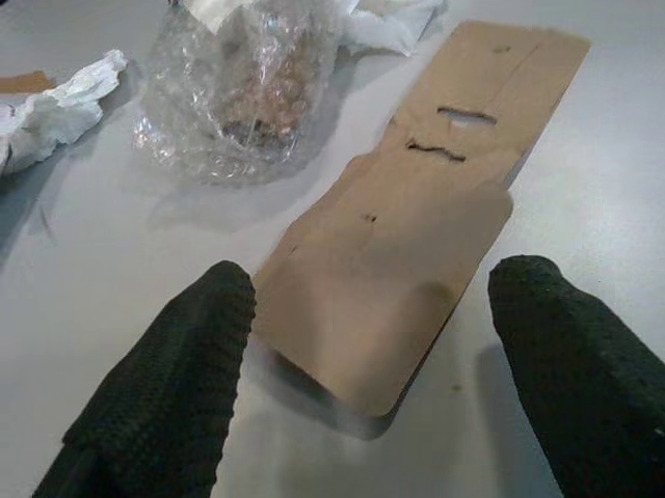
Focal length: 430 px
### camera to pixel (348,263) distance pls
I'd estimate 13.9 centimeters.

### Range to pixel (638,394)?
About 5.6 centimeters.

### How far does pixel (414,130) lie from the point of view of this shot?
The depth is 16.9 centimeters.

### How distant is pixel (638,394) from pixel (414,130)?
About 13.2 centimeters apart.

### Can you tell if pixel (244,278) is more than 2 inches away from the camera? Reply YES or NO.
YES.

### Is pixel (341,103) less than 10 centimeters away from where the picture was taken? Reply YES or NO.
NO.

